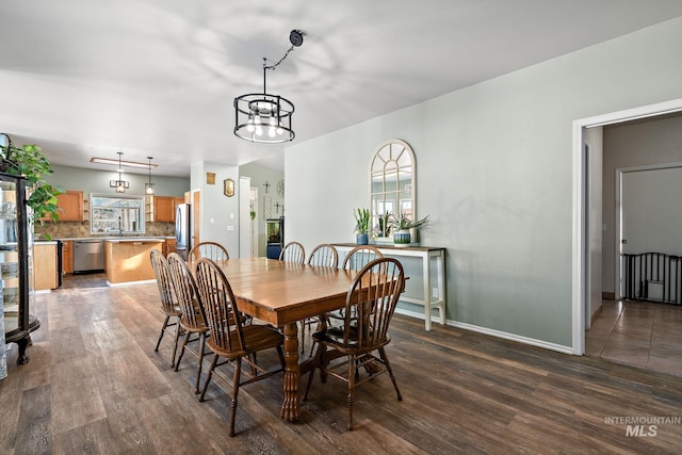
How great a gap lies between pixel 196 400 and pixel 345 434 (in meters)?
1.01

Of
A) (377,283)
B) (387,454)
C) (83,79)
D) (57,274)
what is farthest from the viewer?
(57,274)

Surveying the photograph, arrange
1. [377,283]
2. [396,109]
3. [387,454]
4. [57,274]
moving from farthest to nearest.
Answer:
[57,274] > [396,109] > [377,283] > [387,454]

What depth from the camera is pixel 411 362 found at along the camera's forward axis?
2631 millimetres

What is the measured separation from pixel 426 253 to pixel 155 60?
300 cm

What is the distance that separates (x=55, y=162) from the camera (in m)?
7.01

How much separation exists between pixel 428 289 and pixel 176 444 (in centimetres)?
246

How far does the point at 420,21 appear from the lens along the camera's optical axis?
231 centimetres

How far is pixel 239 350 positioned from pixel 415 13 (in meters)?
2.42

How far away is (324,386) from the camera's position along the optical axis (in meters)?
2.29

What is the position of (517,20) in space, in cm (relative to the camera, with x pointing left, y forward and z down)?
(-124, 232, -145)

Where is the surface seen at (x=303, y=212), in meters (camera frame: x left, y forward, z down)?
(0.63, 5.47, -0.25)

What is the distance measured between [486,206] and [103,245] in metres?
8.19

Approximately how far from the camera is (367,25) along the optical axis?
233 cm

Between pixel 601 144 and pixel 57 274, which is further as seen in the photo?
pixel 57 274

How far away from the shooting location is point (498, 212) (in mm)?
3211

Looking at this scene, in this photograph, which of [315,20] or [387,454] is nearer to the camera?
[387,454]

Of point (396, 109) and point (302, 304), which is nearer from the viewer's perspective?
point (302, 304)

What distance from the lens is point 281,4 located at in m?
2.10

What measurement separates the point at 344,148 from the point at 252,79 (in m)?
1.85

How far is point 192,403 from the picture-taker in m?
2.08

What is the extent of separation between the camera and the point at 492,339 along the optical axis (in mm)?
3156

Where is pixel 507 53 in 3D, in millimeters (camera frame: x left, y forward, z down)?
(-1392, 2760, -1449)
